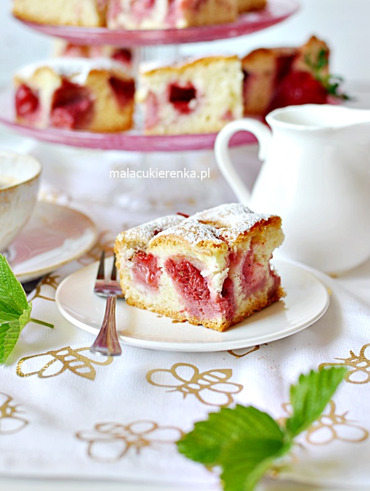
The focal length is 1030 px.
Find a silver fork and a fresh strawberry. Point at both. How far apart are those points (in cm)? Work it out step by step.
Silver fork: pixel (109, 314), depth ≈ 60.8 cm
Fresh strawberry: pixel (299, 91), depth ≈ 87.7 cm
Gap in the image plane ≈ 22.3 cm
Depth gap = 87.7 − 60.8 = 26.9 cm
Distance = √(gap in the image plane² + depth gap²) = √(22.3² + 26.9²) = 34.9 cm
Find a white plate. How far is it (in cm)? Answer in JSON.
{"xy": [191, 335], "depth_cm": 59.9}
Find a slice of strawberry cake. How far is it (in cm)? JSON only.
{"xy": [202, 265], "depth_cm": 60.9}
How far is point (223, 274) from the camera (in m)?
0.604
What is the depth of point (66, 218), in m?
0.779
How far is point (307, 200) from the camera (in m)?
0.701
